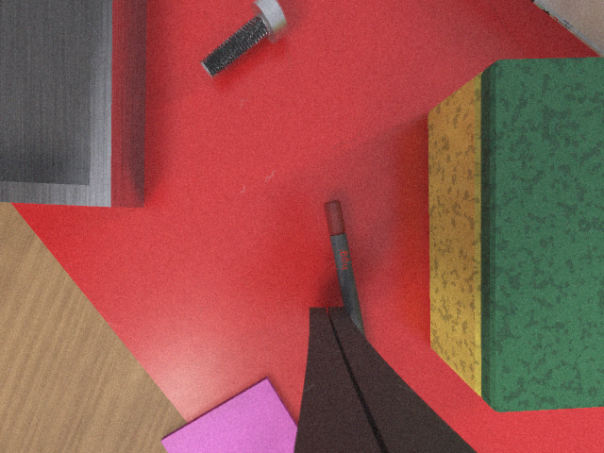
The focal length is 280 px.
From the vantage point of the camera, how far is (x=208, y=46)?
116mm

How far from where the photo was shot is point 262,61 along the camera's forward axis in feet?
0.382

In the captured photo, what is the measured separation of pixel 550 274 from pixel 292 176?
0.094 metres

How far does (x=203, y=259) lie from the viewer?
4.73 inches

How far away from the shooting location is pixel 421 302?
124 mm

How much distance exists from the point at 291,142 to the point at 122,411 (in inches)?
5.50

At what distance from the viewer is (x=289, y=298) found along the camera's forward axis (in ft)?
0.401

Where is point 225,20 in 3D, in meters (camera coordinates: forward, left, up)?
(0.115, 0.032, 0.085)

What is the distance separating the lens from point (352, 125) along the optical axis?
0.119 meters

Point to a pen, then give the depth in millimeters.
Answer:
(343,261), 115 millimeters

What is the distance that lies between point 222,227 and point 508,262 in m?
0.103

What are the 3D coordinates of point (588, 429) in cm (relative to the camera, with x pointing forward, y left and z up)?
(12.9, -13.3, -9.5)

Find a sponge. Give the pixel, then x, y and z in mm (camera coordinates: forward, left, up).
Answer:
[521, 233], at (82, -65, -2)

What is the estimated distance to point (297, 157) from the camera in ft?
0.390

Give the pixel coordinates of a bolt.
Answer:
[248, 35]

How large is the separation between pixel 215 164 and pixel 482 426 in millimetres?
168

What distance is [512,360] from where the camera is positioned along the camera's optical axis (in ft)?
0.276
